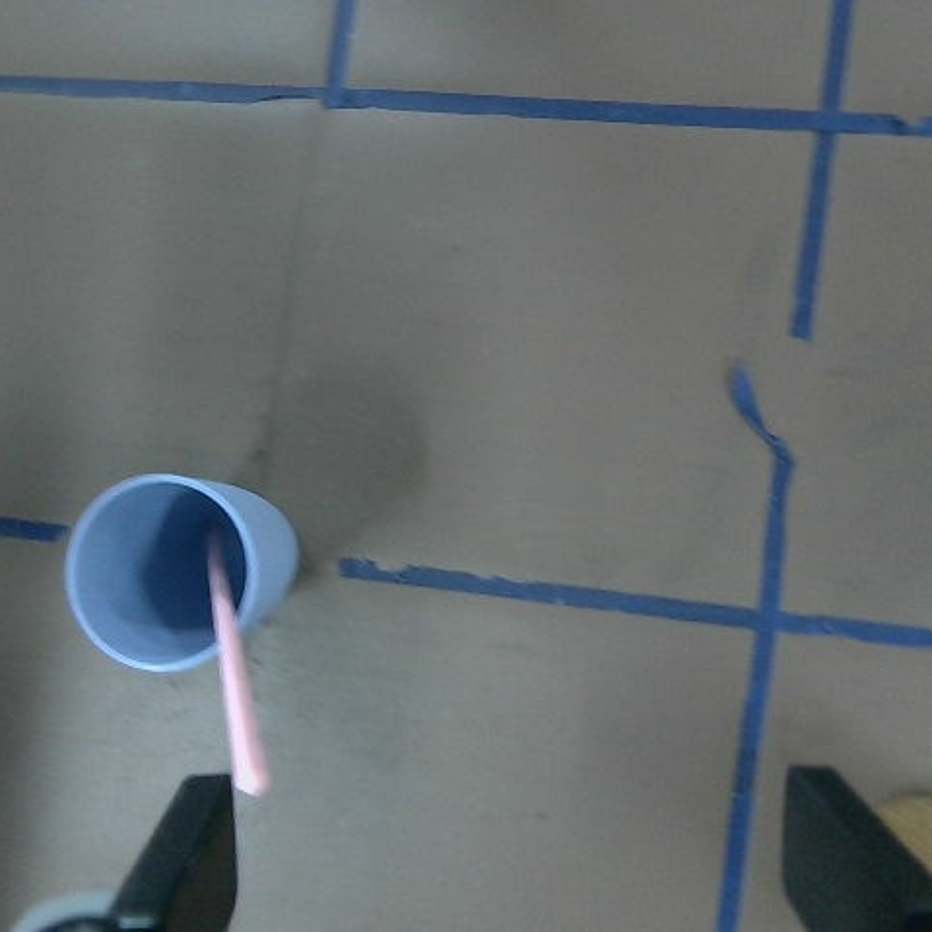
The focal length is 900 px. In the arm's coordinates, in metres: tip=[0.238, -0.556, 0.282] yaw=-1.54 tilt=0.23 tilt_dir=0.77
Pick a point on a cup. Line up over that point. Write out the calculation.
Cup: pixel (136, 558)
Going straight down, the gripper lands at: (557, 628)
Error right in the image ≈ -0.186 m
Error up in the image ≈ 0.039 m
Image right, in the arm's axes = (cos(yaw), sin(yaw)) = (cos(-1.54), sin(-1.54)) = (0.031, -1.000)
Image up, in the arm's axes = (-sin(yaw), cos(yaw)) = (1.000, 0.031)
Move = error right · image right + error up · image up = -0.186 · (0.031, -1.000) + 0.039 · (1.000, 0.031) = (0.033, 0.187) m
Goal = tip + move = (0.238, -0.556) + (0.033, 0.187) = (0.271, -0.369) m
Distance to move = √(0.033² + 0.187²) = 0.190 m
Already lined up (within 0.02 m)? 0.190 ≥ 0.02, so no
